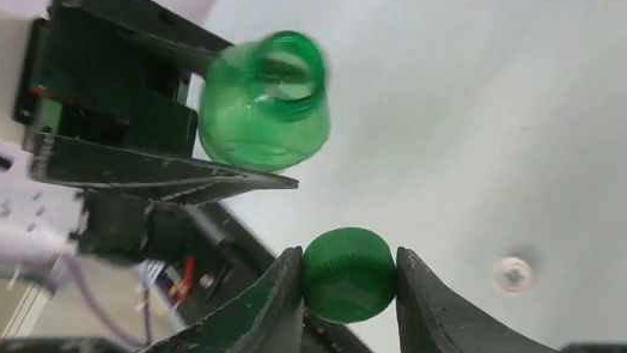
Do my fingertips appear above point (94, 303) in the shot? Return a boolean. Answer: True.
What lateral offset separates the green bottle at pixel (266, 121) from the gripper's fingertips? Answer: Left 3.4 centimetres.
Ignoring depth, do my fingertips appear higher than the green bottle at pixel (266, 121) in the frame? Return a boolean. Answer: False.
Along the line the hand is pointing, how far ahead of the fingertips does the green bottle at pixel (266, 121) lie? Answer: Around 6.3 centimetres.
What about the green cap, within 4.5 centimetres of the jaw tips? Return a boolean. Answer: True
